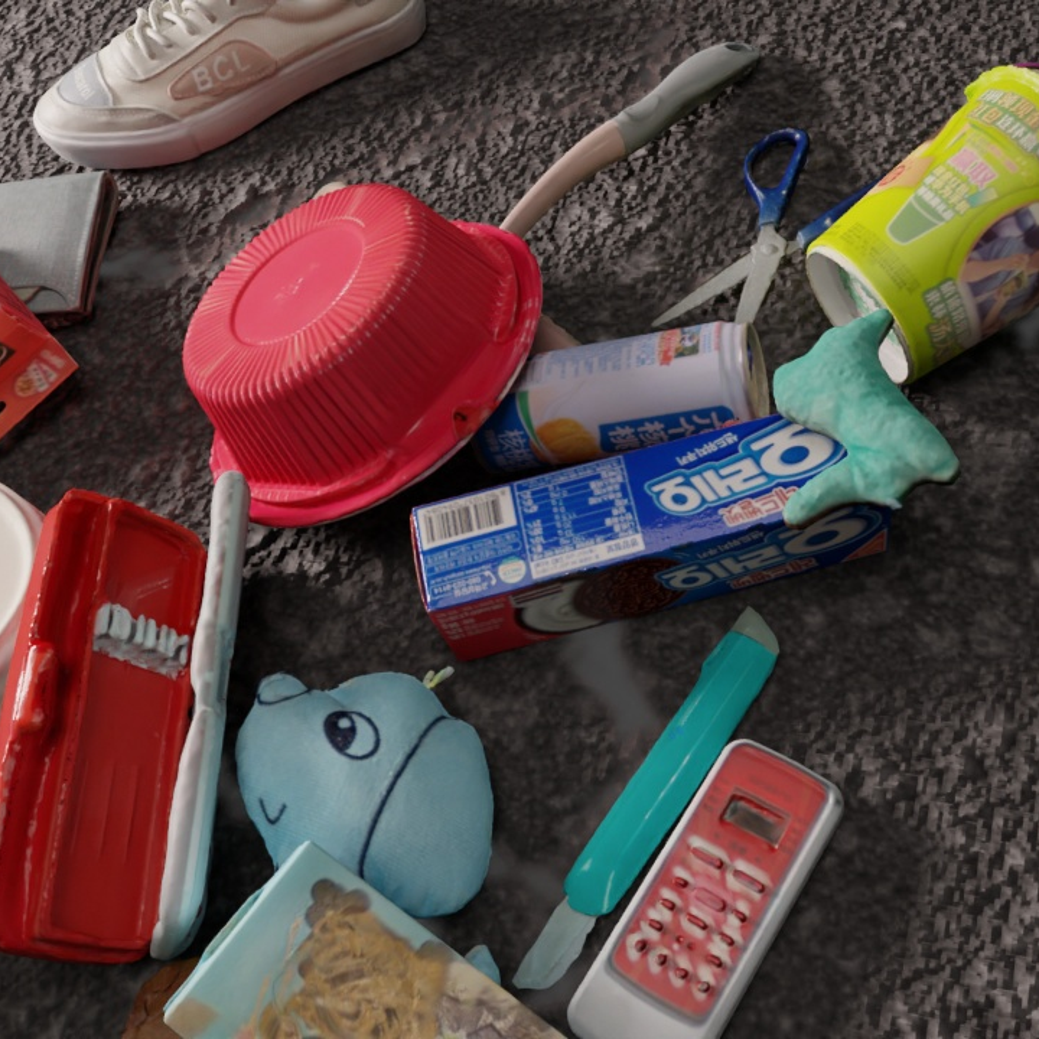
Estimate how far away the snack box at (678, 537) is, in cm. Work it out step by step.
Edges: (433, 624), (888, 509)
True span ≈ 20.8 cm
Span in the image = √((888 − 433)² + (624 − 509)²) = 469 px
Focal length ≈ 1320 px
Depth = focal length × true span / span in the image = 1320 × 20.8 / 469 = 58.5 cm
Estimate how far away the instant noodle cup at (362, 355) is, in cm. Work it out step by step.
Edges: (183, 344), (533, 344)
True span ≈ 16.5 cm
Span in the image = 533 − 183 = 350 px
Depth = focal length × true span / span in the image = 1320 × 16.5 / 350 = 62.2 cm
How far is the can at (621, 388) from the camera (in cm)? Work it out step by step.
Edges: (474, 439), (768, 378)
True span ≈ 13.9 cm
Span in the image = √((768 − 474)² + (439 − 378)²) = 300 px
Depth = focal length × true span / span in the image = 1320 × 13.9 / 300 = 61.2 cm
